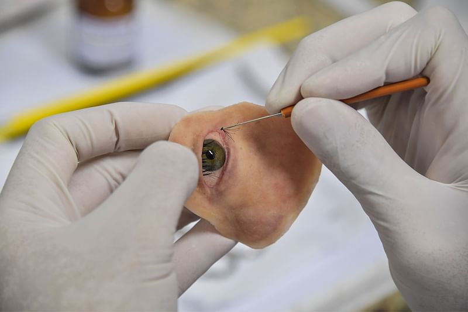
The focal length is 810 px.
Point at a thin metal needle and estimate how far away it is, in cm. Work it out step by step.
Pixel: (252, 120)
Opposite edges: (221, 129), (282, 113)
Apparent span = √((282 - 221)² + (129 - 113)²) = 63 px
Physical span ≈ 2.7 cm
Depth = focal length · physical span / apparent span = 810 · 2.7 / 63 = 34.7 cm
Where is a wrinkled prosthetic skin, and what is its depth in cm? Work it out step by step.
Pixel: (247, 172)
Opposite edges: (204, 112), (287, 229)
Apparent span = √((287 - 204)² + (229 - 112)²) = 143 px
Physical span ≈ 6.3 cm
Depth = focal length · physical span / apparent span = 810 · 6.3 / 143 = 35.7 cm
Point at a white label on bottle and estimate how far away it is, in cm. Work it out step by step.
Pixel: (103, 40)
Opposite edges: (74, 43), (133, 39)
Apparent span = √((133 - 74)² + (43 - 39)²) = 59 px
Physical span ≈ 4.3 cm
Depth = focal length · physical span / apparent span = 810 · 4.3 / 59 = 59.0 cm
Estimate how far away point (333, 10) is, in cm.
66.7
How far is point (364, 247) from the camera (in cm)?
48.1
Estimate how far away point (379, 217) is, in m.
0.341
